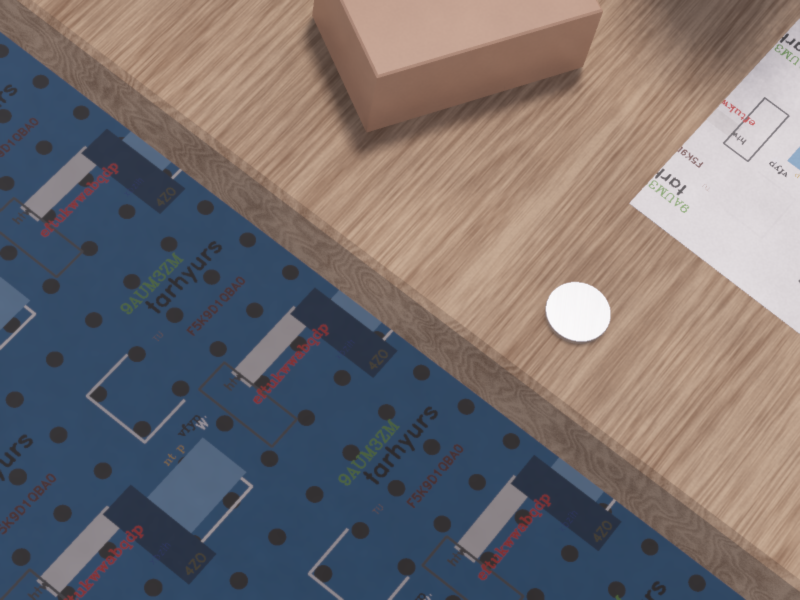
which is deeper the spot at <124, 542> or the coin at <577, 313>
The spot at <124, 542>
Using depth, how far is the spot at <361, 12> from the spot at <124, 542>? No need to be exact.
~33 in
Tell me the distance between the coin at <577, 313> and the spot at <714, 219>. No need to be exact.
~2 in
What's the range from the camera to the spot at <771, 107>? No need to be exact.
~23 in
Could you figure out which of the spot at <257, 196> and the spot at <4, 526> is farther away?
The spot at <4, 526>
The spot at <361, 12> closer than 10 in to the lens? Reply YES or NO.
NO
